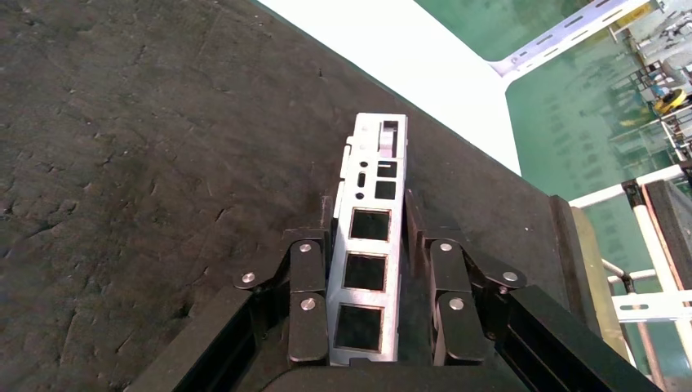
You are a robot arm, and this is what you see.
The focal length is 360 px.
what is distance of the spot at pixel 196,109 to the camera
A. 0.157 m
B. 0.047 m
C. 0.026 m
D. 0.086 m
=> A. 0.157 m
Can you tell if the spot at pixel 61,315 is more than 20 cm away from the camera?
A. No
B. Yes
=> A. No
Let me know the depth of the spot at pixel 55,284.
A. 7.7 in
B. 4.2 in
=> B. 4.2 in
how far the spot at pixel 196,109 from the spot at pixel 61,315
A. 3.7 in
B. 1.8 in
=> A. 3.7 in
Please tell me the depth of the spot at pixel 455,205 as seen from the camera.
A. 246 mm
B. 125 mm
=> A. 246 mm
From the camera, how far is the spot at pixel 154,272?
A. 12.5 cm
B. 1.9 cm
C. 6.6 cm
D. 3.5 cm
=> A. 12.5 cm
